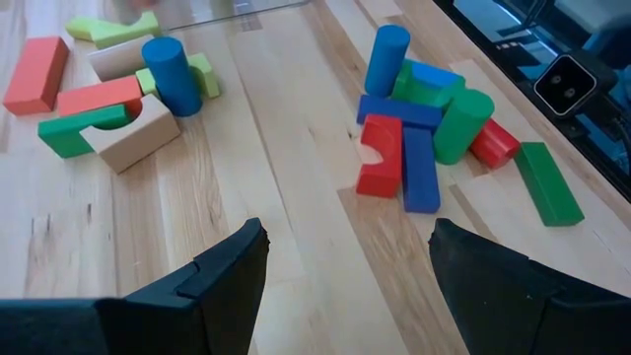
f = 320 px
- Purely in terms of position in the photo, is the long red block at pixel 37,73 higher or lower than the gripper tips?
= Higher.
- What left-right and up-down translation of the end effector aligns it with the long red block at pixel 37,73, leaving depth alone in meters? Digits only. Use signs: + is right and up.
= [-0.264, 0.049]
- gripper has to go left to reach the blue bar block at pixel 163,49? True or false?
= True.
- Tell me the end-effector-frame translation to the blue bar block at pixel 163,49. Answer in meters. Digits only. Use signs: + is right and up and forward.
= [-0.130, 0.067, 0.166]
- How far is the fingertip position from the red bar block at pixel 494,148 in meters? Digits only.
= 0.207
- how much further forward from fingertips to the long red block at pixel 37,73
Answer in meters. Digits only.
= 0.203
